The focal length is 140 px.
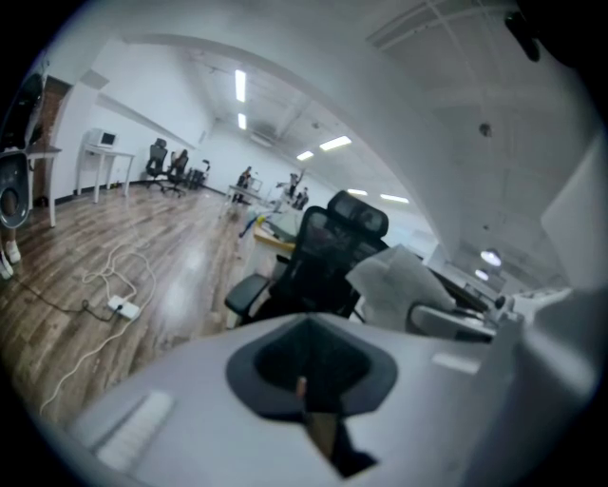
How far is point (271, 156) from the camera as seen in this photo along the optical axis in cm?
510.8

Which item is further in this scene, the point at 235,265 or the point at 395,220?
the point at 395,220

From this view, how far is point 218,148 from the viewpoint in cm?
445.3

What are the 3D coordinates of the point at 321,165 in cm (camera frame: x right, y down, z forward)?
(65.6, -306.2, 515.9)

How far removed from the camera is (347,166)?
14.820 ft

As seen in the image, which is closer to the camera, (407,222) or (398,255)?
(398,255)

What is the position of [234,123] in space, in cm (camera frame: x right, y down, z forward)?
(-275.9, -473.0, 424.3)

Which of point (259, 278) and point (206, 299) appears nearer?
point (259, 278)

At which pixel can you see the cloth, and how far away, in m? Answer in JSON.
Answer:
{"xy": [400, 277], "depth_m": 0.139}

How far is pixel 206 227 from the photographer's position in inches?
84.06

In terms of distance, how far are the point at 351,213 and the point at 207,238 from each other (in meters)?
2.009

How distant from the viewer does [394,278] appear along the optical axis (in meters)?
0.143

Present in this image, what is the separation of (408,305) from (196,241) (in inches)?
85.50

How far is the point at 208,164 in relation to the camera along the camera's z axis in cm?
435.1

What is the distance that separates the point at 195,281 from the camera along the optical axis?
42.48 inches

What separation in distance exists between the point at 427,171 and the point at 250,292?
244.9cm

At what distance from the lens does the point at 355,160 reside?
3.928 m

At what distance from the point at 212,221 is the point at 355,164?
4.405 m
